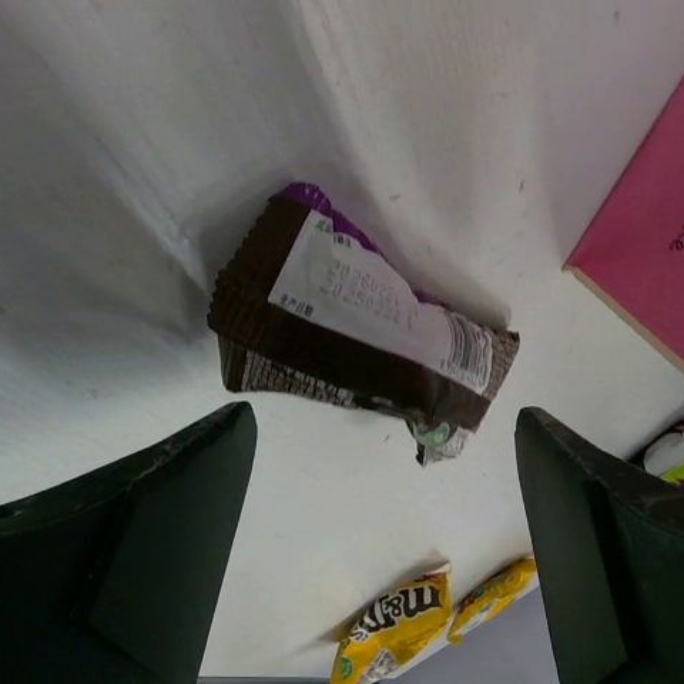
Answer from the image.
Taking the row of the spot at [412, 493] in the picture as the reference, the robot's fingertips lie above it.
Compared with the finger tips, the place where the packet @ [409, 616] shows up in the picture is lower.
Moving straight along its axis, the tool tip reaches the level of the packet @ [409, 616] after 2.3 cm.
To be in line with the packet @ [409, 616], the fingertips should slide 1.1 cm to the right.
